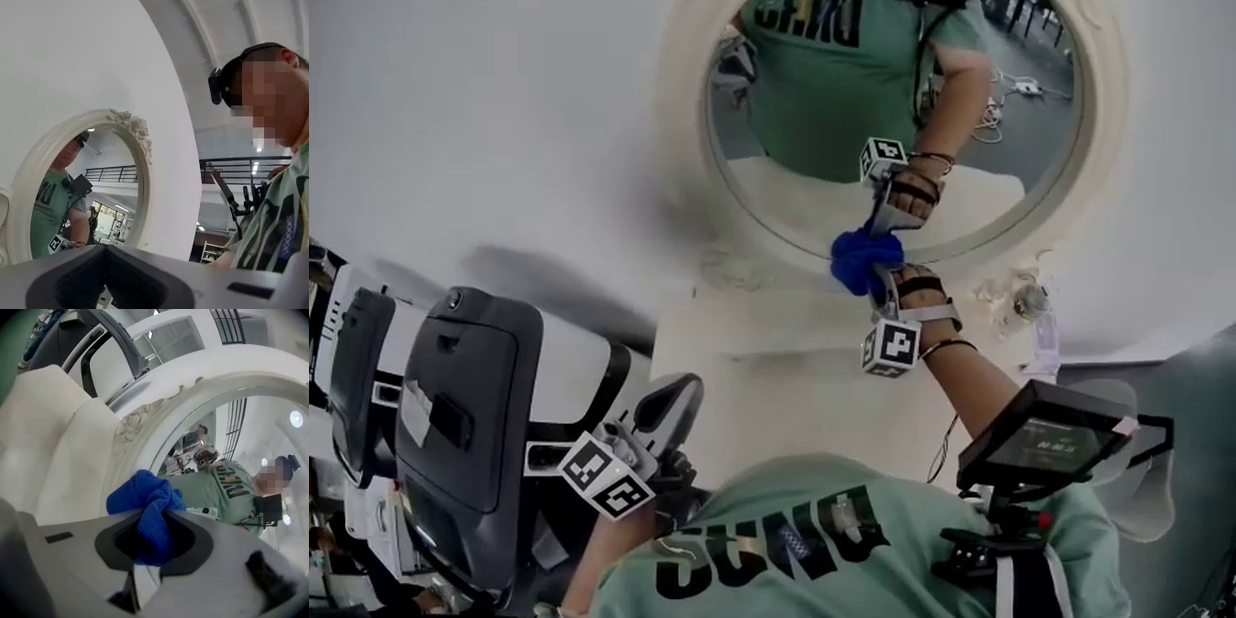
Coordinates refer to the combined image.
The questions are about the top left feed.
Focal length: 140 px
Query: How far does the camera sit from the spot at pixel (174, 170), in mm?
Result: I'd say 1023 mm.
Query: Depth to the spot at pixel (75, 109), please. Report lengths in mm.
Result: It's 362 mm away.
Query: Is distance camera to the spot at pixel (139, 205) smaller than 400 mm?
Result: no
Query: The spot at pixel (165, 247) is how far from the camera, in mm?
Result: 789 mm from the camera.
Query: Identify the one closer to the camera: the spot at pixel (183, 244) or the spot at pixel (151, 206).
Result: It's the spot at pixel (151, 206).
